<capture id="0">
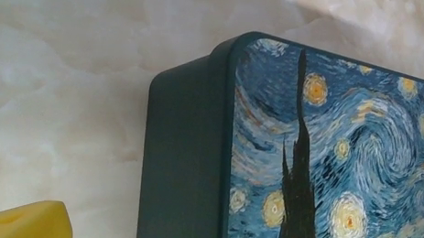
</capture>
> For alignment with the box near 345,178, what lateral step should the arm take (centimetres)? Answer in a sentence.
In the left-right direction, the box near 345,178 is displaced from the claw by 3.9 centimeters to the right.
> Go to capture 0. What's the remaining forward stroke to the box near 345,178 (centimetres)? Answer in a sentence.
Depth-wise, along the approach, the box near 345,178 lies in front of the fingers by 4.6 centimeters.
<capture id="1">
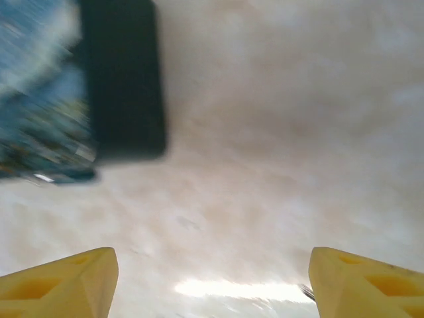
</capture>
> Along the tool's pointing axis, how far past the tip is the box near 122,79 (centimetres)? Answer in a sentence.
Along where the gripper points, the separation between its tips and the box near 122,79 is 8.3 centimeters.
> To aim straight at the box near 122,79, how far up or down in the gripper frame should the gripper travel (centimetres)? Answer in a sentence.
To bring the jaws onto the box near 122,79 vertically in the wrist view, the gripper should travel 5.0 centimeters up.
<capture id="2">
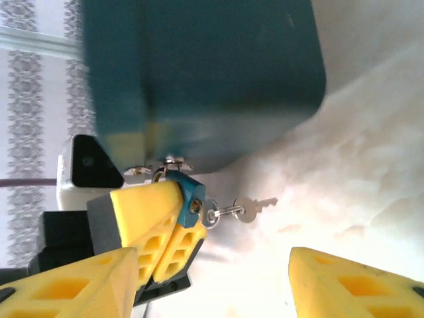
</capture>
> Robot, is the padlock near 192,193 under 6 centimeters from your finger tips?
yes
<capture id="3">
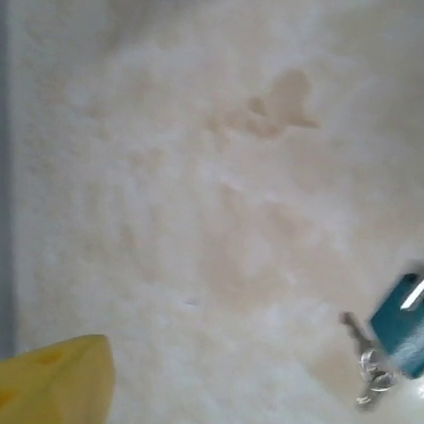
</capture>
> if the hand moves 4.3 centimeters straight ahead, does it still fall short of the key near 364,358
yes
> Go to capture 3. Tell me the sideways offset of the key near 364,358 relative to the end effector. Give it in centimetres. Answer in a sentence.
The left/right displacement of the key near 364,358 relative to the tool tip is 3.3 centimeters to the right.
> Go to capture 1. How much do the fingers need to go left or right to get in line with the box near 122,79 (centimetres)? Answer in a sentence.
The side-to-side move that centers the gripper on the box near 122,79 is 5.0 centimeters to the left.
